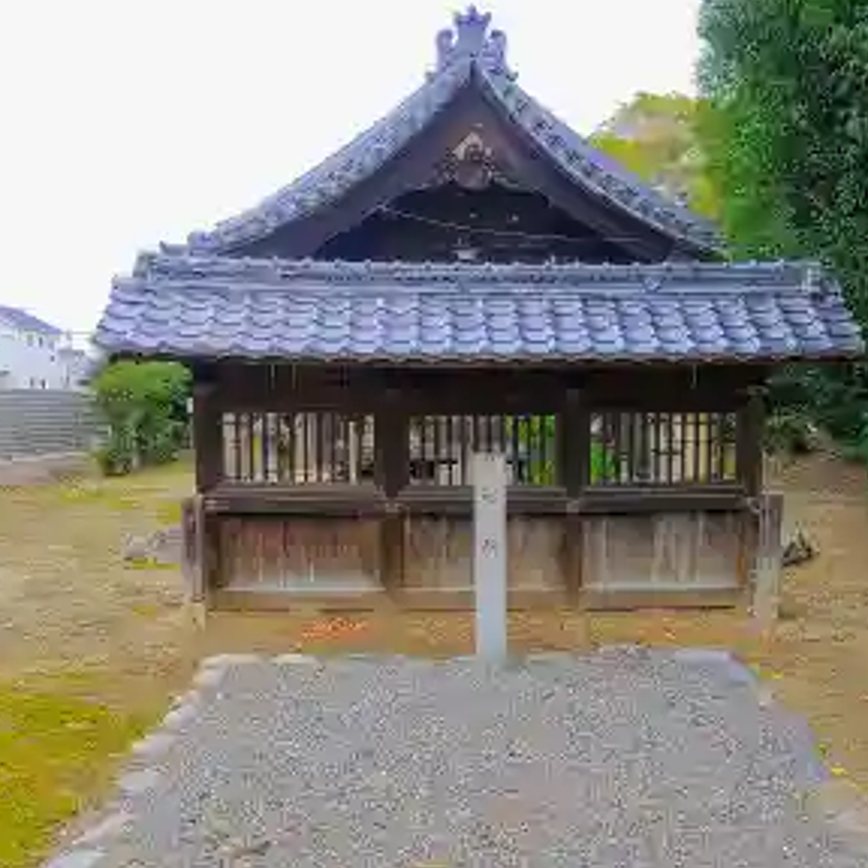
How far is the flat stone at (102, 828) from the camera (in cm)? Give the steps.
Endpoints: (75, 844), (131, 814)
True size ≈ 28.4 cm
Size in the image = √((131 - 75)² + (844 - 814)²) = 64 px
Focal length ≈ 1130 px
Depth = focal length · true size / size in the image = 1130 · 28.4 / 64 = 501.4 cm
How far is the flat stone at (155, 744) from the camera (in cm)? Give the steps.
Endpoints: (131, 750), (175, 738)
True size ≈ 25.2 cm
Size in the image = √((175 - 131)² + (750 - 738)²) = 46 px
Depth = focal length · true size / size in the image = 1130 · 25.2 / 46 = 619.0 cm
